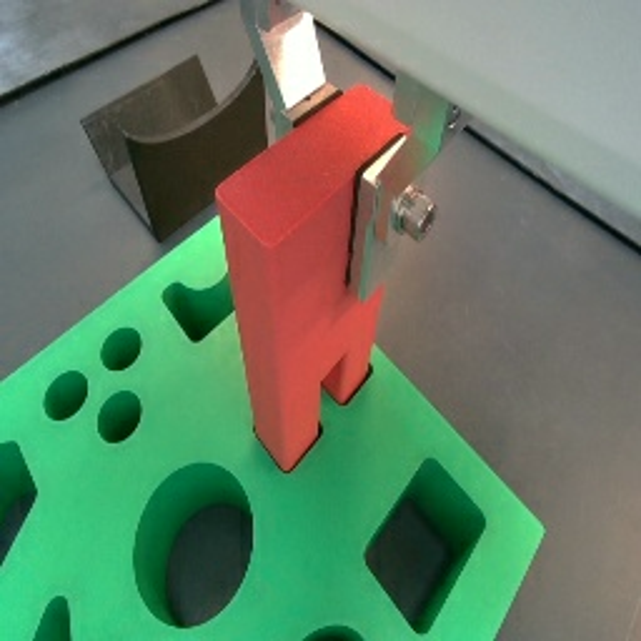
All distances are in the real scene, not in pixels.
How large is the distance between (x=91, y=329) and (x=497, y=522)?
0.734 ft

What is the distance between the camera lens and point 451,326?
0.946 ft

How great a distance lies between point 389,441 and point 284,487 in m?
0.055

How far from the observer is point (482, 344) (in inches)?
11.11

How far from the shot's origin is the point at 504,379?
270 mm

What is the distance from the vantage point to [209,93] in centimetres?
38.2

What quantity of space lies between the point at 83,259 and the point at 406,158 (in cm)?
28.5

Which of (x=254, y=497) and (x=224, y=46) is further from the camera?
(x=224, y=46)

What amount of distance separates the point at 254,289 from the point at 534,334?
0.816 ft

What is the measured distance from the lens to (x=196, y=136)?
0.967ft

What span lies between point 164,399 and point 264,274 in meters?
0.120

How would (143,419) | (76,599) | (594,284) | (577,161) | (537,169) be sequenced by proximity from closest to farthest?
(577,161) < (76,599) < (143,419) < (594,284) < (537,169)

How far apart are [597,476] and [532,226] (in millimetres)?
166

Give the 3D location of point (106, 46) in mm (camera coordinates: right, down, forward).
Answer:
(-232, -233, 436)

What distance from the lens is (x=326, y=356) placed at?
15.8 cm

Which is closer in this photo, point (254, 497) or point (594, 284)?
point (254, 497)

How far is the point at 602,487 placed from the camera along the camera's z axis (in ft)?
0.783

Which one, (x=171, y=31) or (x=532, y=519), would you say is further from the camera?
(x=171, y=31)

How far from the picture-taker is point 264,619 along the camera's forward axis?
0.524 feet

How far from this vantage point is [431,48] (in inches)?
2.78

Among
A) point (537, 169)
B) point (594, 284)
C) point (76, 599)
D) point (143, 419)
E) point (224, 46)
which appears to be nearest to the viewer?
point (76, 599)

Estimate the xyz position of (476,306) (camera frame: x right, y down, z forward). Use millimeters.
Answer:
(125, -9, 297)

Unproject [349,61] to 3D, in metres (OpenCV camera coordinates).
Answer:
(0.042, -0.225, 0.446)
